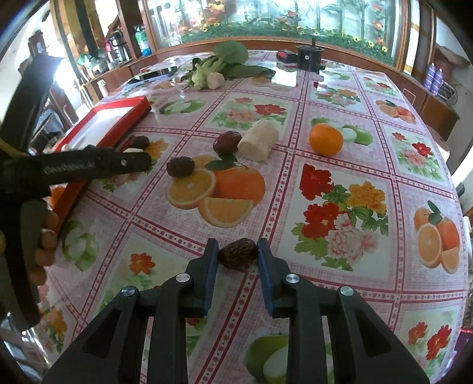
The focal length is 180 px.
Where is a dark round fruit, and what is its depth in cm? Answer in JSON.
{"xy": [225, 144], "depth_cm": 16.9}
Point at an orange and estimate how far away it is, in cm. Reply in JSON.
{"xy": [325, 140], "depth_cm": 15.0}
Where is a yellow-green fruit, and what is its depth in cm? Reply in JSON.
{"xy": [263, 347], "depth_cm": 8.7}
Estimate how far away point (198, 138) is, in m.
0.200
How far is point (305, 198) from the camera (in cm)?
14.4
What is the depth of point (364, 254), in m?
0.109
